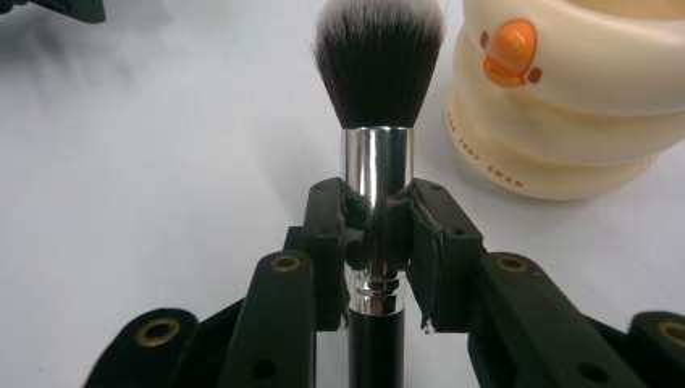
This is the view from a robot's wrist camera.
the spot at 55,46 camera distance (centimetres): 30
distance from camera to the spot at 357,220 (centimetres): 9
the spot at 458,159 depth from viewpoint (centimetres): 20
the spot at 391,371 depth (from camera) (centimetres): 9
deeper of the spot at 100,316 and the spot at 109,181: spot at 109,181
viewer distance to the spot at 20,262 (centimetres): 21
